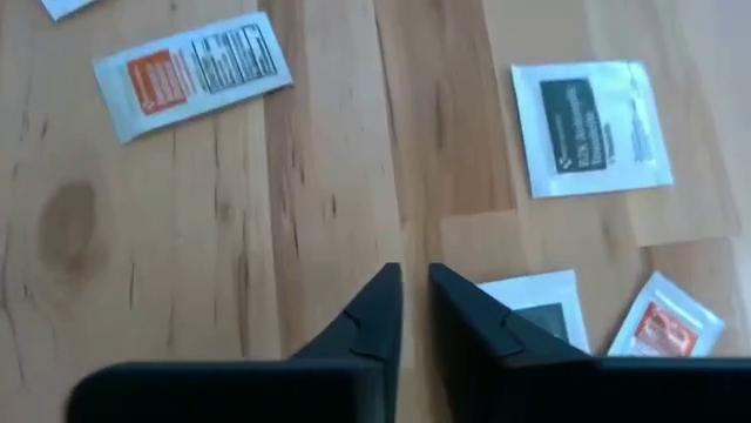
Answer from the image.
real length of the dark label at pixel (575, 127):
0.037 metres
the white packet at pixel (212, 66) longest dimension:
0.063 metres
the dark label at pixel (575, 127) z distance from camera:
0.146 metres
